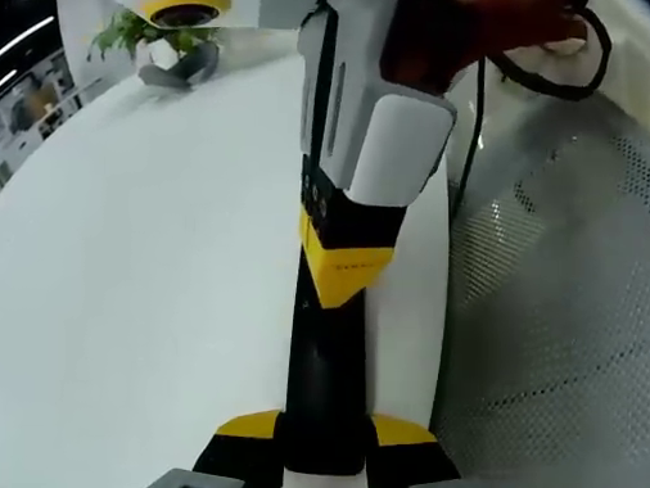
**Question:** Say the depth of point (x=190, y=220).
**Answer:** approximately 0.201 meters

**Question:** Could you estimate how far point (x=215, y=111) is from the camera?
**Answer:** approximately 0.333 meters

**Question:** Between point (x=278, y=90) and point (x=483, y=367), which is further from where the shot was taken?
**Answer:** point (x=278, y=90)

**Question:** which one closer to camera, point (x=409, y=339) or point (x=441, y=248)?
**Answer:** point (x=409, y=339)

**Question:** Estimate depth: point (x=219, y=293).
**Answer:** approximately 0.162 meters

